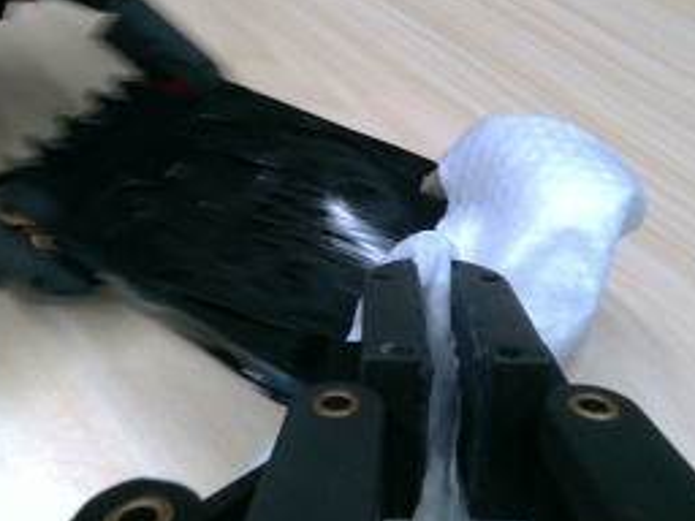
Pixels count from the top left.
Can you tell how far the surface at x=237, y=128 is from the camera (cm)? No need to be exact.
15 centimeters
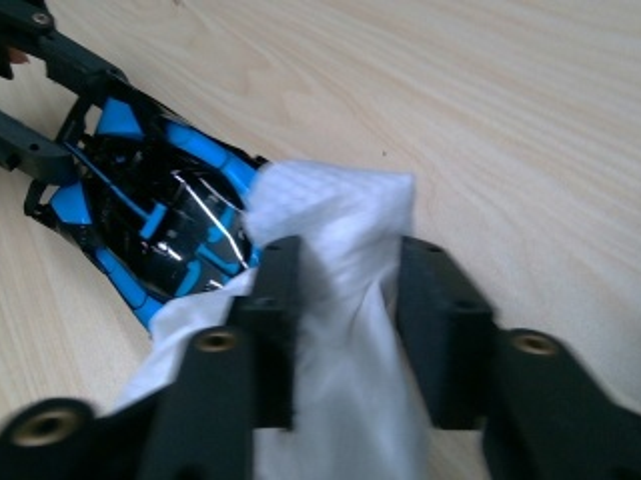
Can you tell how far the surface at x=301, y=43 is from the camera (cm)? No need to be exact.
25 centimeters
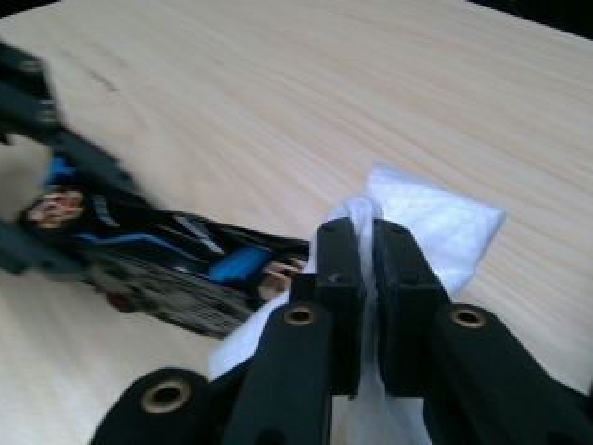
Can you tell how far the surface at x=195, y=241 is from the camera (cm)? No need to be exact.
14 centimeters
